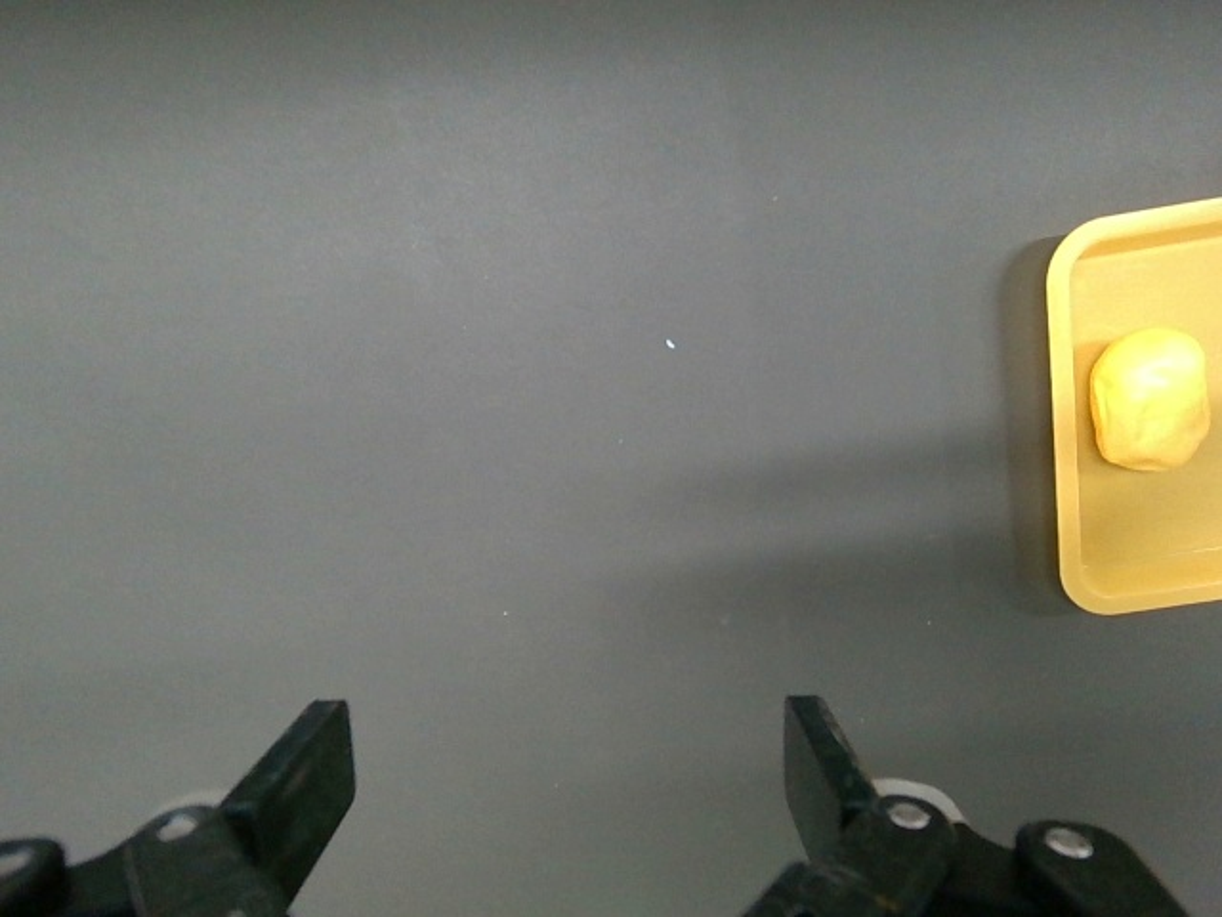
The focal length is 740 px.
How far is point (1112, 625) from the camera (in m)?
0.529
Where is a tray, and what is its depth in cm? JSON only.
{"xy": [1070, 554], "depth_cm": 49.9}
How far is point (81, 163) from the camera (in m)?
0.482
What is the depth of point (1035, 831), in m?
0.101
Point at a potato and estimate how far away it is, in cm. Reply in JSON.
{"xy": [1150, 396], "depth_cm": 45.6}
